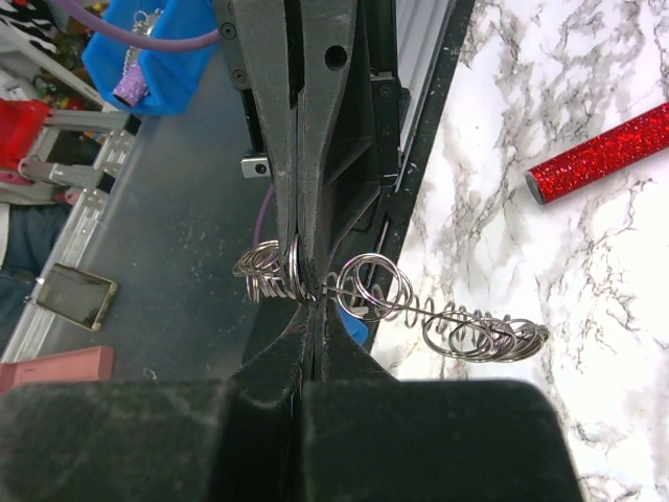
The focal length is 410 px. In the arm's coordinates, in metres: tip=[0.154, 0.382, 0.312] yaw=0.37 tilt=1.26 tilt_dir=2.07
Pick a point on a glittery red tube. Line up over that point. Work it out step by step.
Glittery red tube: pixel (642, 136)
Spot straight below the gripper: (441, 372)
Gap right in the picture ≈ 0.207 m
Gap up in the picture ≈ 0.197 m
Picture right, in the arm's axes = (cos(yaw), sin(yaw)) = (cos(0.37), sin(0.37)) = (0.932, 0.362)
Picture up, in the arm's axes = (-sin(yaw), cos(yaw)) = (-0.362, 0.932)
Move = gap right × picture right + gap up × picture up = 0.207 × (0.932, 0.362) + 0.197 × (-0.362, 0.932) = (0.122, 0.259) m
Target = tip + move = (0.154, 0.382) + (0.122, 0.259) = (0.276, 0.641) m
Length of the move = √(0.122² + 0.259²) = 0.286 m
Lined up before the move (within 0.02 m)? 0.286 ≥ 0.02, so no
